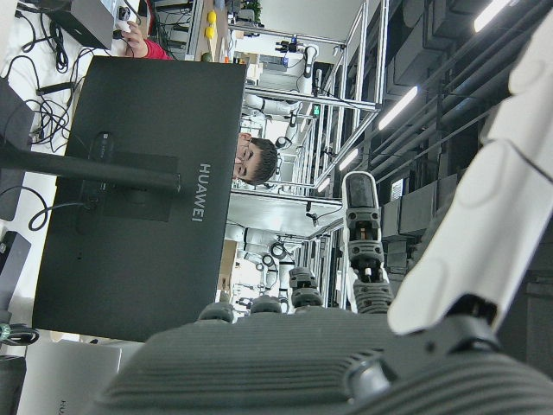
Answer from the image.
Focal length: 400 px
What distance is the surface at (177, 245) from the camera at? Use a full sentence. From the lens, the surface at (177, 245) is about 70.1 cm away.
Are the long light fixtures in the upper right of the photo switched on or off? The light fixtures are switched on.
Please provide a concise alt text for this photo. A sideways view of an indoor workspace with robotic arms, metal framing and overhead pipes.
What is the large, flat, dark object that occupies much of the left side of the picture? A Huawei monitor
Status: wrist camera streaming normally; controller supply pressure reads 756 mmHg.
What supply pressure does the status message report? 756 mmHg
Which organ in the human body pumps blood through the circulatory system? The heart
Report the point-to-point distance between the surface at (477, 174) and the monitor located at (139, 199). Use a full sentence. The surface at (477, 174) and the monitor located at (139, 199) are 65.5 cm apart.
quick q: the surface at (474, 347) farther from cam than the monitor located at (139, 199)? No.
